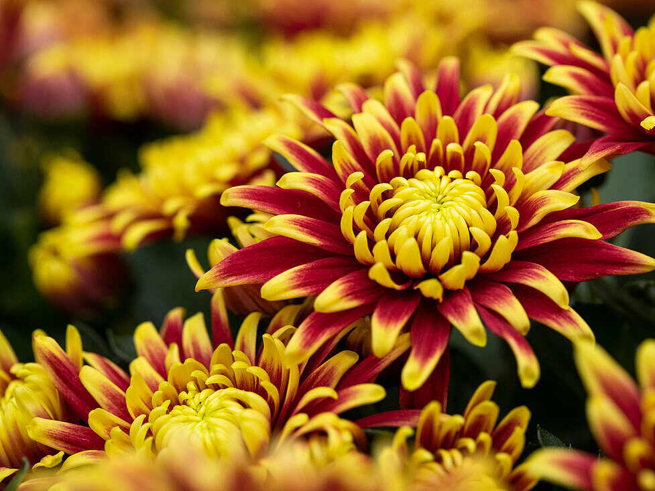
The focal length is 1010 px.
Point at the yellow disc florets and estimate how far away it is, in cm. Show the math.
Position in the image: (438, 215)
Edges: (379, 209), (495, 226)
Span in pixels = √((495 - 379)² + (226 - 209)²) = 117 px
Physical span ≈ 1.8 cm
Distance = focal length × physical span / span in pixels = 1010 × 1.8 / 117 = 15.5 cm
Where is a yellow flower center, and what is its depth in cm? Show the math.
Position in the image: (209, 418)
Edges: (152, 425), (267, 415)
Span in pixels = √((267 - 152)² + (425 - 415)²) = 115 px
Physical span ≈ 1.6 cm
Distance = focal length × physical span / span in pixels = 1010 × 1.6 / 115 = 14.1 cm
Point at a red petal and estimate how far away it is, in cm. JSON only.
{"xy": [587, 259], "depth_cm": 14.5}
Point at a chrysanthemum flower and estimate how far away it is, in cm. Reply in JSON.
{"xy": [433, 225], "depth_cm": 14.9}
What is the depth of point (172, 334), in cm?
16.4
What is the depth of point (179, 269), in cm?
21.8
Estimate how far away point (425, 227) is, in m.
0.149
